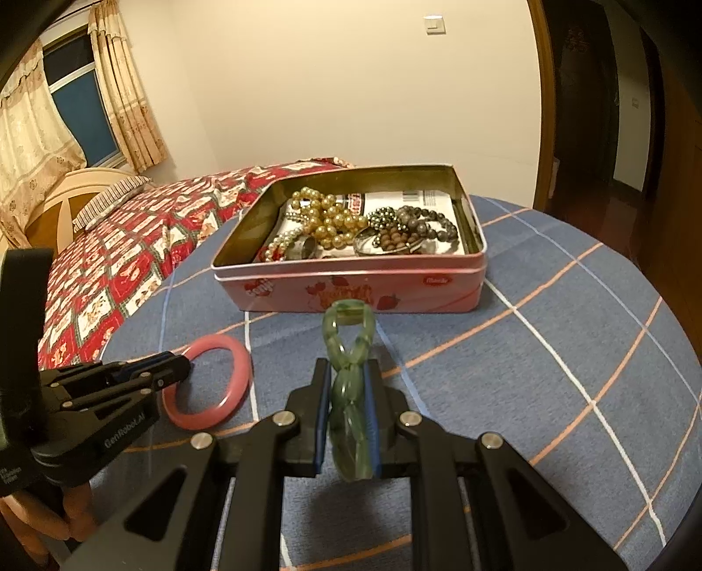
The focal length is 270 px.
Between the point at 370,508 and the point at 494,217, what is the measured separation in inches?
10.47

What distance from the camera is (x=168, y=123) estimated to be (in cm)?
148.6

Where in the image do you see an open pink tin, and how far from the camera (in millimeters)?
(351, 290), 173 millimeters

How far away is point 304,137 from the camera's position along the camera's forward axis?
140.9cm

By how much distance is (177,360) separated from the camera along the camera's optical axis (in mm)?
167

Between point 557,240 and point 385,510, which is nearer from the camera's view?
point 385,510

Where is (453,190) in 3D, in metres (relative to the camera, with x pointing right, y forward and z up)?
(0.113, 0.241, 0.111)

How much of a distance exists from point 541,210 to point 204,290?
138.7cm

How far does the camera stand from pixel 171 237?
36.2 cm

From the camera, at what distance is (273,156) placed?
162.9cm

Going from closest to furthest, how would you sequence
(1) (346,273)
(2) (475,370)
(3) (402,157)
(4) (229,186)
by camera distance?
(2) (475,370)
(1) (346,273)
(4) (229,186)
(3) (402,157)

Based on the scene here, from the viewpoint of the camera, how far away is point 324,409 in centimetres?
8.6

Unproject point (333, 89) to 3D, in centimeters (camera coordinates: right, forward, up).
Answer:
(-4.8, 108.9, 109.9)

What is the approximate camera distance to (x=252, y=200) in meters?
0.409

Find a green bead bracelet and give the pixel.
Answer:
(349,347)

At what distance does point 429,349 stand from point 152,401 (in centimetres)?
16.3

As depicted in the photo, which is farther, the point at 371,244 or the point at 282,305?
the point at 371,244

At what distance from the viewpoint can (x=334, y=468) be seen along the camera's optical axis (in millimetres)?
115

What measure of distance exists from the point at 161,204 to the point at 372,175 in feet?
2.514
